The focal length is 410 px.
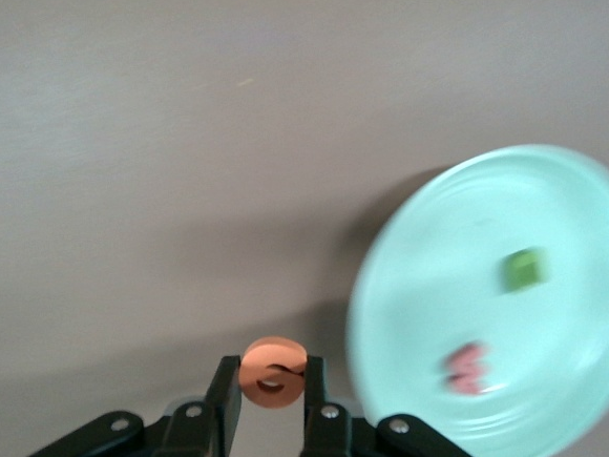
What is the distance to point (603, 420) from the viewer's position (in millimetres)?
293

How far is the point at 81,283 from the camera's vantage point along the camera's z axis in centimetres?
20.8

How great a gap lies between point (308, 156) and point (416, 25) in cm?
9.5

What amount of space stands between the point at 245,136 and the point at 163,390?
0.15 metres

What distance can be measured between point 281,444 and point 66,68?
237 millimetres

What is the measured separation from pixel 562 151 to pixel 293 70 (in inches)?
7.02

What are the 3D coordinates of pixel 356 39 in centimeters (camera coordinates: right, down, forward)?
(2.8, -10.3, 22.2)

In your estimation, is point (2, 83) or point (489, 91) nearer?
point (2, 83)

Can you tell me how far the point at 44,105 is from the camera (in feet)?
0.64

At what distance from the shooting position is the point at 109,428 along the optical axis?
4.15 inches

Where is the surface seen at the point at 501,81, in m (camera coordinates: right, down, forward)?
(0.118, -0.088, 0.243)

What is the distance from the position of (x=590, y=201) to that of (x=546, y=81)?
7.8 centimetres

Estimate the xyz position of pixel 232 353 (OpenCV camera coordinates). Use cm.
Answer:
(-4.1, 7.1, 23.0)

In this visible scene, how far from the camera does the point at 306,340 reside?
0.24m

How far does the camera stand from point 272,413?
9.45 inches

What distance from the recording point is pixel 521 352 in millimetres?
267

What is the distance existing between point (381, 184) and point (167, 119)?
4.79 inches

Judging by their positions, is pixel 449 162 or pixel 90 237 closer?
pixel 90 237

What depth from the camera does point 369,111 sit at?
0.23m

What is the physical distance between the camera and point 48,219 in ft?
0.66

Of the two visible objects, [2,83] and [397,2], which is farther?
[397,2]

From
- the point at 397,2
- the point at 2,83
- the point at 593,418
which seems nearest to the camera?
the point at 2,83

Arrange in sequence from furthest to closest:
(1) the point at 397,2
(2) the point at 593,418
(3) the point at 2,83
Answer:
(2) the point at 593,418, (1) the point at 397,2, (3) the point at 2,83
